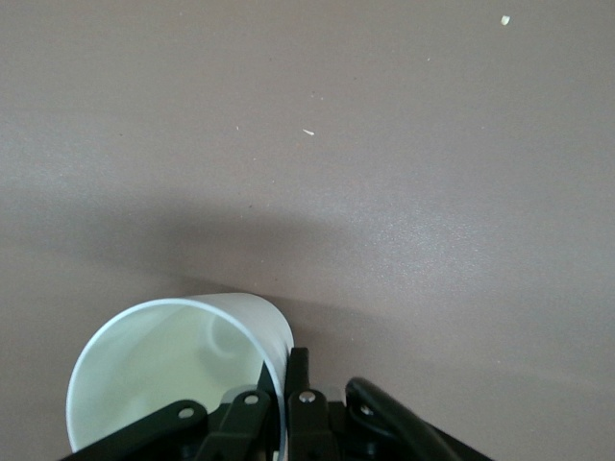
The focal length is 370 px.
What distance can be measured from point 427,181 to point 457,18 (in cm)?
9.3

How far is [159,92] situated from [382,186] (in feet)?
0.439

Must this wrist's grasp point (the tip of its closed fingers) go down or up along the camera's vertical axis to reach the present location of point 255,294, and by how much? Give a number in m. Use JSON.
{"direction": "up", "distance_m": 0.026}

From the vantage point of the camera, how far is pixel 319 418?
0.106 metres

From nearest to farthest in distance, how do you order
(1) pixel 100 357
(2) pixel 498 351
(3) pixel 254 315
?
(1) pixel 100 357, (3) pixel 254 315, (2) pixel 498 351

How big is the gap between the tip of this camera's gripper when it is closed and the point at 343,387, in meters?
0.054

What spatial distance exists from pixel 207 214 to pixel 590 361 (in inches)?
8.88

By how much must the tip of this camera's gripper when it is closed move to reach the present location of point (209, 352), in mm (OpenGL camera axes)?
(-44, -6, -39)

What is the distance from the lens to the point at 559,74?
0.672 feet

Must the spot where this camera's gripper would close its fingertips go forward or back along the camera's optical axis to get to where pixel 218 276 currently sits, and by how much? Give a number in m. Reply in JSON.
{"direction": "forward", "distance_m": 0.040}

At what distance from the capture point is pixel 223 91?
20.5cm

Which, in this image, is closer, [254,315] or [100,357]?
[100,357]

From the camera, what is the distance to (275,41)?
205mm

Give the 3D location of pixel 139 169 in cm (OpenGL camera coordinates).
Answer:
(-9.4, 3.5, -20.4)

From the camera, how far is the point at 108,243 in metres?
0.204

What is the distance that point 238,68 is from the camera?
0.205 metres

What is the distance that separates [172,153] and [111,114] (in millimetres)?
40

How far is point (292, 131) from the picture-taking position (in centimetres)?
20.4

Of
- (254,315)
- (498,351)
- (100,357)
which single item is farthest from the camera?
(498,351)

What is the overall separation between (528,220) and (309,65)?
148mm

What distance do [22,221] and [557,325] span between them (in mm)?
301

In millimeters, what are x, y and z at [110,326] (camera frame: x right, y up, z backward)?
(-73, -34, -134)

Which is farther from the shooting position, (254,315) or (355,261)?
(355,261)

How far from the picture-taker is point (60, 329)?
20.3 centimetres

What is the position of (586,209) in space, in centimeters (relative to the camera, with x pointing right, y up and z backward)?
(15.3, 1.2, -20.4)

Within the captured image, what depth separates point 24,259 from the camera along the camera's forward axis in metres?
0.204

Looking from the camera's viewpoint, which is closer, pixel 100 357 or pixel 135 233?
pixel 100 357
